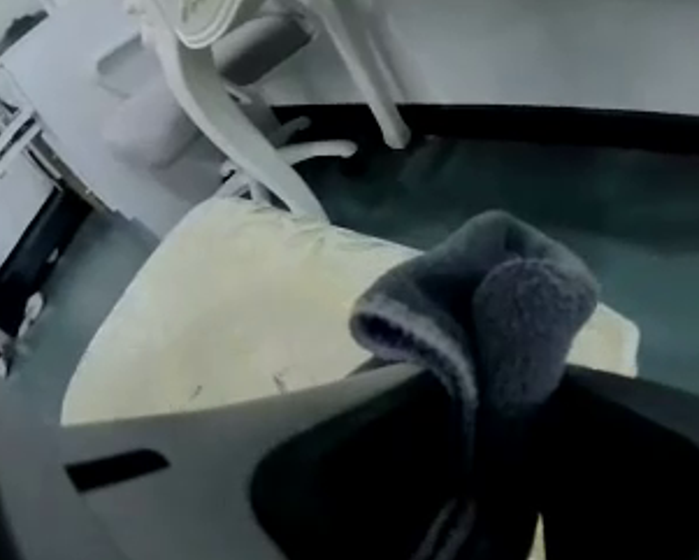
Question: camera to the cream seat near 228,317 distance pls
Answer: 21.2cm

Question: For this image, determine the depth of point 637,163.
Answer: 52.6cm

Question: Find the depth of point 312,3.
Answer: 62.8cm

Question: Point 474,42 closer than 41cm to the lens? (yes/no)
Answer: no

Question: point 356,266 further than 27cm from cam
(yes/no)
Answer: no

